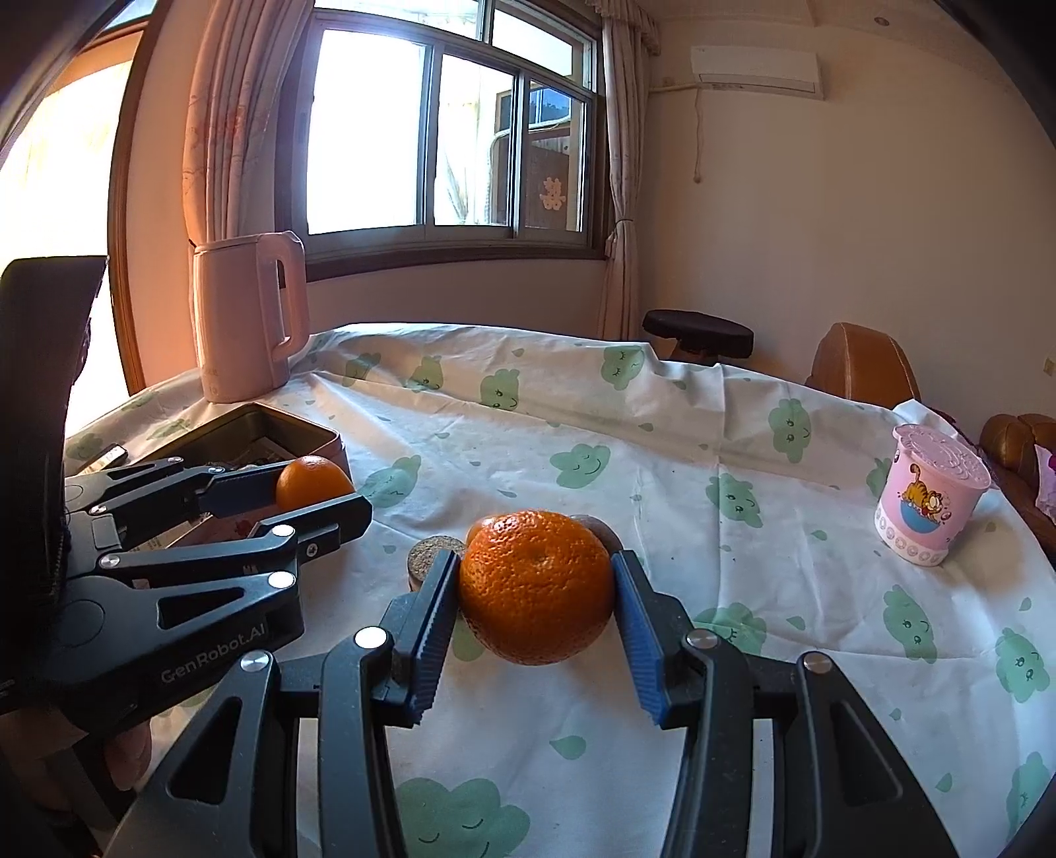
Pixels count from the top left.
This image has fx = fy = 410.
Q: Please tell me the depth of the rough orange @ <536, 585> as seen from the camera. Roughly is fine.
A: It's 10 cm away.
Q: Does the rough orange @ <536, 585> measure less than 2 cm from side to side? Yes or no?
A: No.
